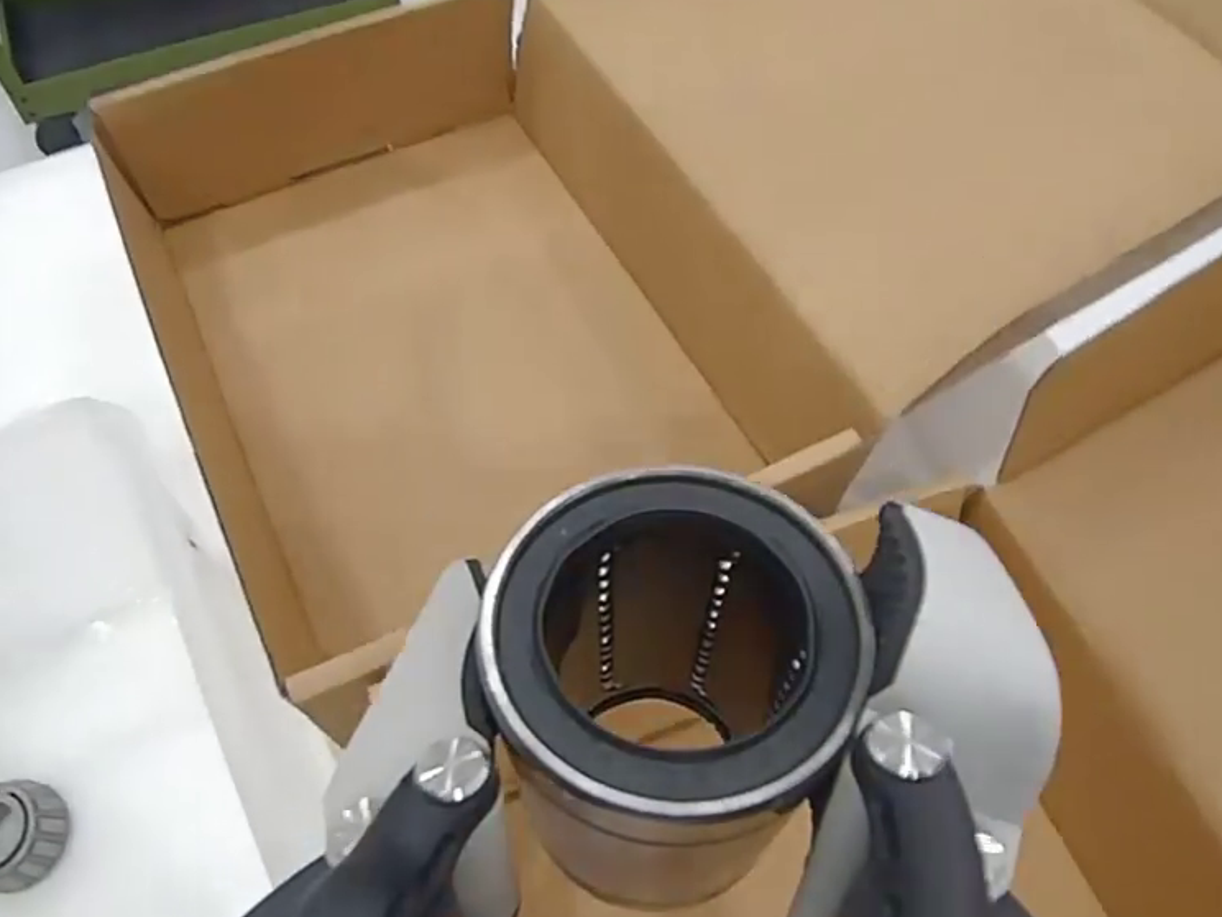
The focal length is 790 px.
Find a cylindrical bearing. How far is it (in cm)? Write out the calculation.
Position in the image: (7, 832)
Edge pixels: (7, 781), (7, 891)
Span in pixels = 891 - 781 = 110 px
True span ≈ 3.7 cm
Depth = focal length · true span / span in pixels = 790 · 3.7 / 110 = 26.6 cm
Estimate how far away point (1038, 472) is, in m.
0.243
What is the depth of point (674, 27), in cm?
35.4
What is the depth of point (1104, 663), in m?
0.226
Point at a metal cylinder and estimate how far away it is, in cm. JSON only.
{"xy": [672, 651], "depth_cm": 14.0}
